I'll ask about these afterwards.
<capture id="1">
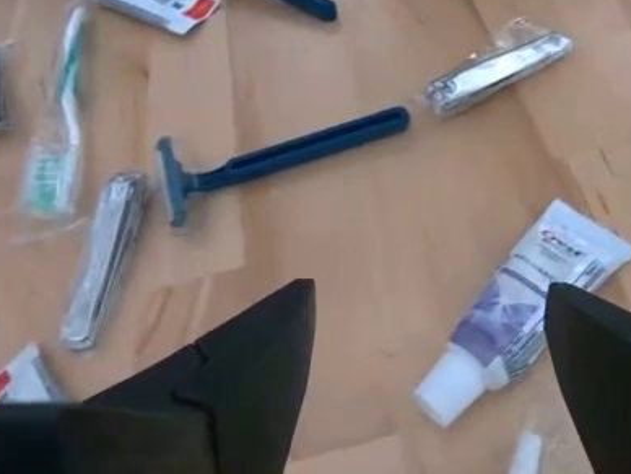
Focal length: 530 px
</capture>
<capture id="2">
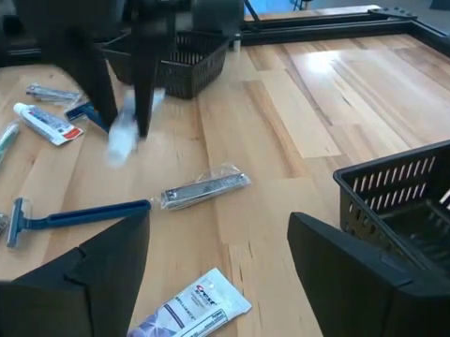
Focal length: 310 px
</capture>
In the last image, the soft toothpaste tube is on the left.
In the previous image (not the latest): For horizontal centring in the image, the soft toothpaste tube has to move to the left.
